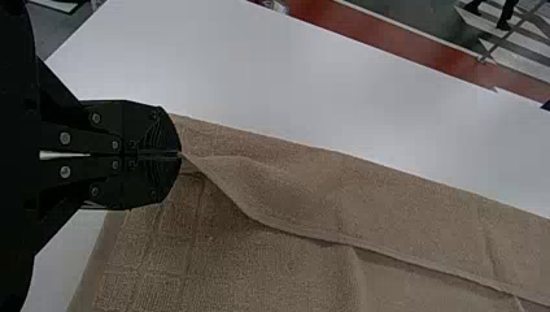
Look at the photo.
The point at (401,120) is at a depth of 44.1 centimetres.
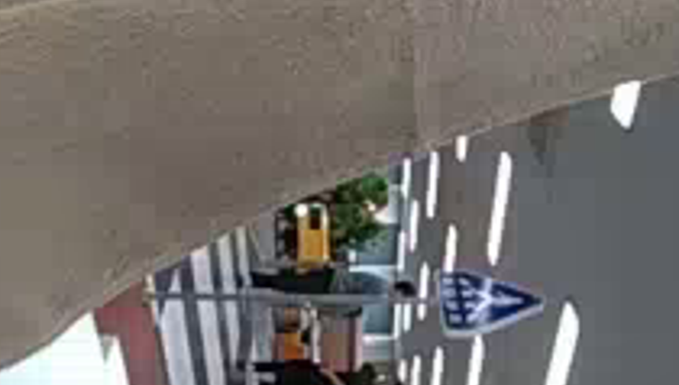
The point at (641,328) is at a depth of 415.1 centimetres.
